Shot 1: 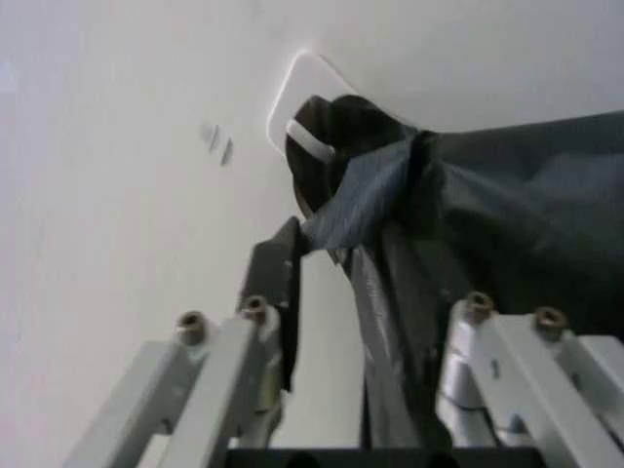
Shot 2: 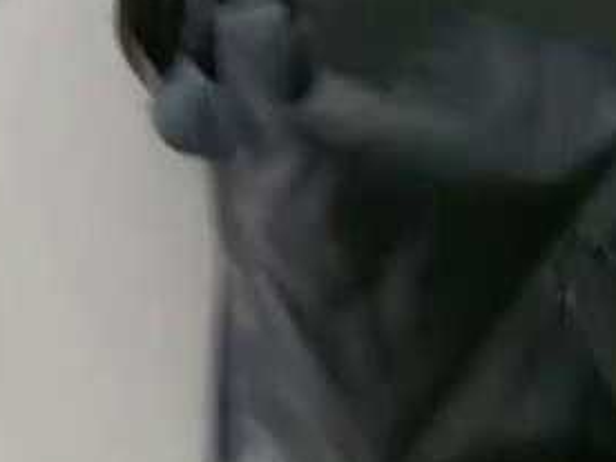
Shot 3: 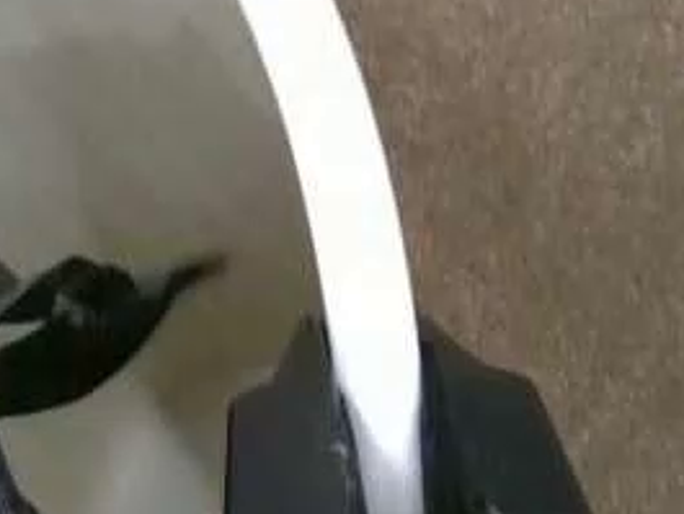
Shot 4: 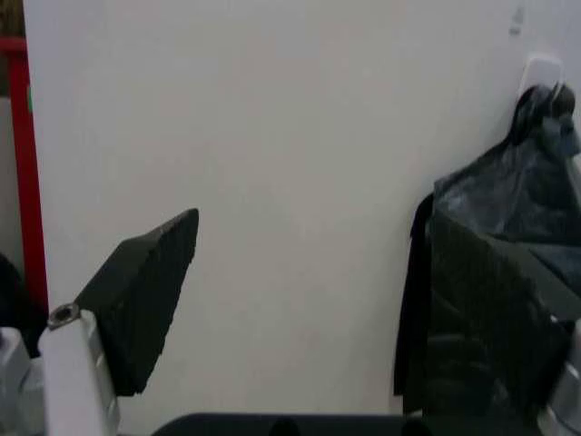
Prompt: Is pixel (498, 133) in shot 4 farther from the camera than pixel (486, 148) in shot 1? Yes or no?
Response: yes

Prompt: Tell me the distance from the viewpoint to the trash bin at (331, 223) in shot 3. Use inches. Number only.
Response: 4.6

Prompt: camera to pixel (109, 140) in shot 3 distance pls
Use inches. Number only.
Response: 7.8

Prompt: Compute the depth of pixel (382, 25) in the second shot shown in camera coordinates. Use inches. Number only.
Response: 9.3

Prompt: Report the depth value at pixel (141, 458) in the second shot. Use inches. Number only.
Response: 14.5

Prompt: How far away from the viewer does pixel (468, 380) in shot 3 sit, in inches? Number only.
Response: 4.4

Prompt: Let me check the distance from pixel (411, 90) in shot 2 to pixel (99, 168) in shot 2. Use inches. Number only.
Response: 6.2

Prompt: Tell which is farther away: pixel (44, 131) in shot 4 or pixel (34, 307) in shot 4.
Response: pixel (34, 307) in shot 4

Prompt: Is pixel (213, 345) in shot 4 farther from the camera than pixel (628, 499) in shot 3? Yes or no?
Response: yes

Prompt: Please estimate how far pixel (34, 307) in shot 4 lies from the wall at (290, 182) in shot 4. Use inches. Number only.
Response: 23.7

